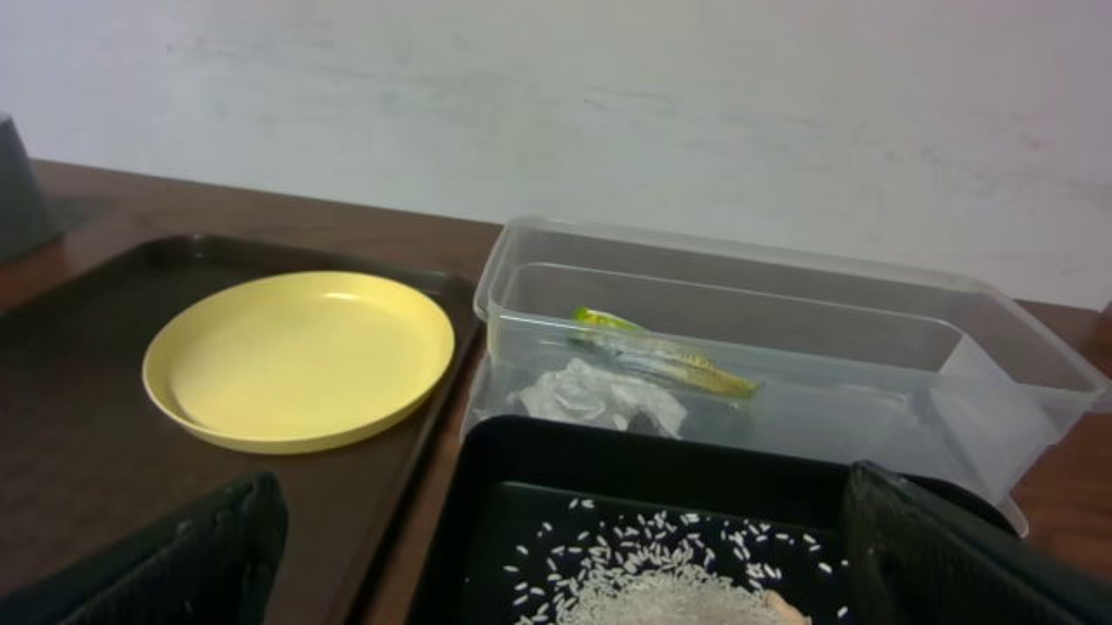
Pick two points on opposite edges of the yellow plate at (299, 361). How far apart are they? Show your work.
Actual size: about 18.1 cm
Edge pixels: (145, 362), (449, 362)
Apparent size = 449 - 145 = 304 px
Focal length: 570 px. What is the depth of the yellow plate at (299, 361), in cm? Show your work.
Depth = focal length * actual size / apparent size = 570 * 18.1 / 304 = 33.9 cm
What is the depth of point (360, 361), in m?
0.382
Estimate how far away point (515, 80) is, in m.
0.537
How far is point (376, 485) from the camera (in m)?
0.300
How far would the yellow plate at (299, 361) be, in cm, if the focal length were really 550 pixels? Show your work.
Depth = focal length * actual size / apparent size = 550 * 18.1 / 304 = 32.7 cm
